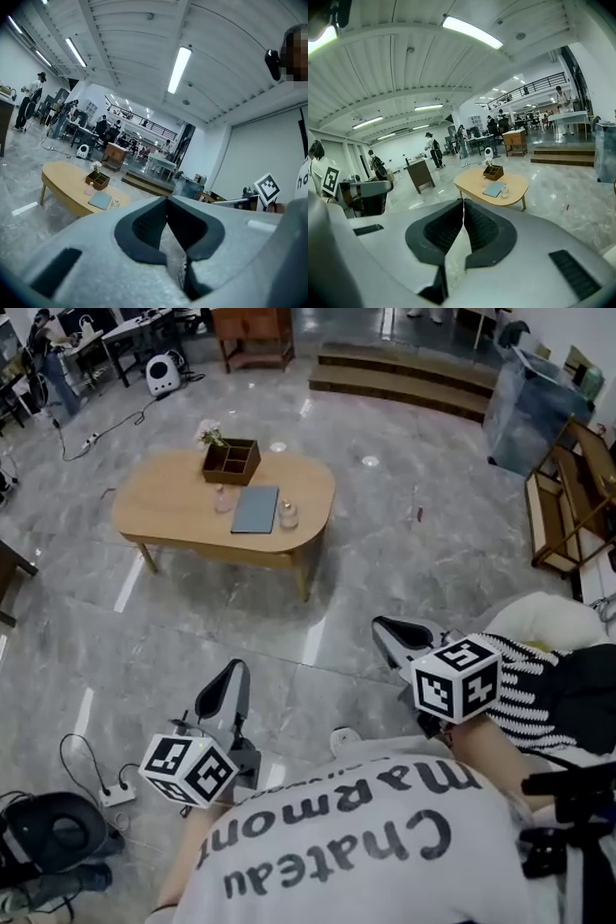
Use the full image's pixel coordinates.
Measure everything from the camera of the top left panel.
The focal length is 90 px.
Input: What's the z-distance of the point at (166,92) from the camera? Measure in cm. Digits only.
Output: 247.9
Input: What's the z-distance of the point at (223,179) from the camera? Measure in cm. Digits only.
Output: 164.7
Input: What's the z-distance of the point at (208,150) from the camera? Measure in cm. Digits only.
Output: 244.2
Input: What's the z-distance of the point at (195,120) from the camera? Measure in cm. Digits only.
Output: 301.8
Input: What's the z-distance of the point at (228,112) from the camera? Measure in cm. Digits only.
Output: 186.5
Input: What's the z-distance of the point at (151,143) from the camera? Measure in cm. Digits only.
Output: 485.9
